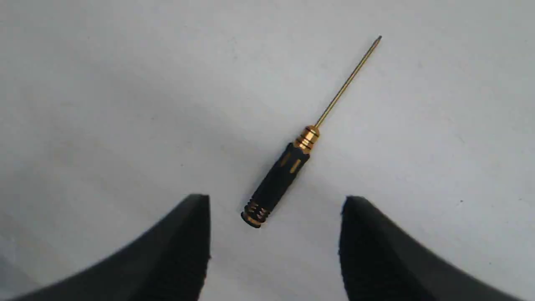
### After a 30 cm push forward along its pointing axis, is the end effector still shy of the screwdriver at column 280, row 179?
No

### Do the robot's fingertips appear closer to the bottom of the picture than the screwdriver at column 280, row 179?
Yes

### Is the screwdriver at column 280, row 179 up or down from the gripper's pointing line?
Down

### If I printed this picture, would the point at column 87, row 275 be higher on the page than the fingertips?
No

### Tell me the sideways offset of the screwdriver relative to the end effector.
Right by 0.6 cm

